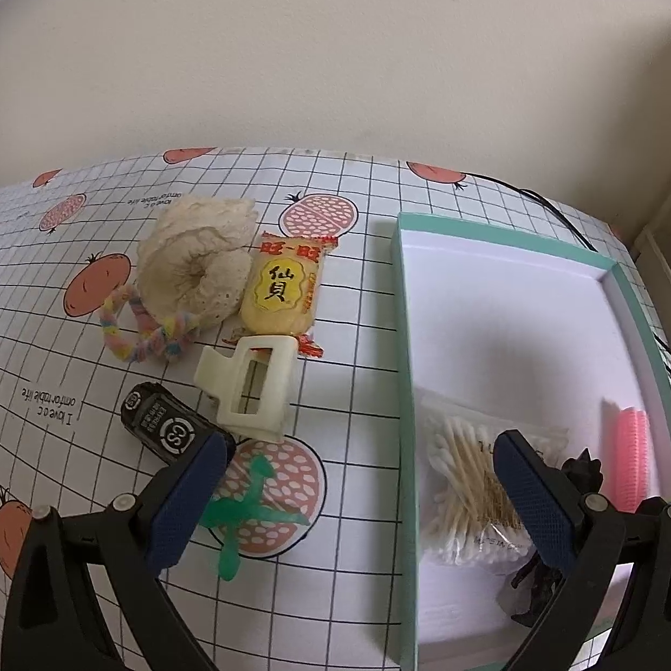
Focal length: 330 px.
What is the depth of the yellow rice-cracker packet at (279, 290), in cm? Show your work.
True size ~ 4.2 cm
Edges: (245, 286), (316, 295)
Apparent size = sqrt((316 - 245)**2 + (295 - 286)**2) = 72 px
Distance from the camera = focal length * true size / apparent size = 330 * 4.2 / 72 = 19.2 cm
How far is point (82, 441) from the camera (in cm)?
14.6
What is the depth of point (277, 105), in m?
0.315
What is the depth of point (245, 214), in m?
0.206
